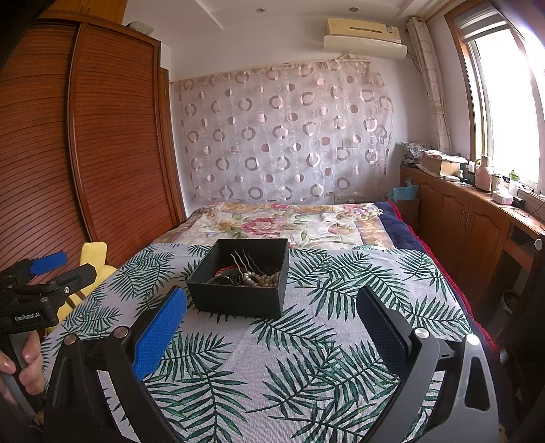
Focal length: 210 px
Prompt: Say the depth of the pearl beads at (264, 278). No need to be exact. Tell me briefly.
Response: From the viewpoint of this photo, the pearl beads at (264, 278) is 0.3 m away.

Prompt: I need to know if the floral blanket at (273, 225) is closer than 0.7 m to the camera.
Response: no

Prompt: distance from camera to the pins at (244, 262)? No need to be exact. Tell me briefly.
Response: The distance between the lens and the pins at (244, 262) is 0.4 m.

Prompt: How far does the surface at (390, 119) lie from the point of view of this shot? No need to be exact. Tell me briefly.
Response: From the lens, the surface at (390, 119) is about 1.7 m away.

Prompt: Determine whether the box at (238, 290) is located at a distance greater than 0.5 m from the camera.
Response: no

Prompt: At what distance from the camera does the surface at (310, 130) appear? No need to be exact. Tell me briefly.
Response: The distance from the camera to the surface at (310, 130) is 1.9 m.

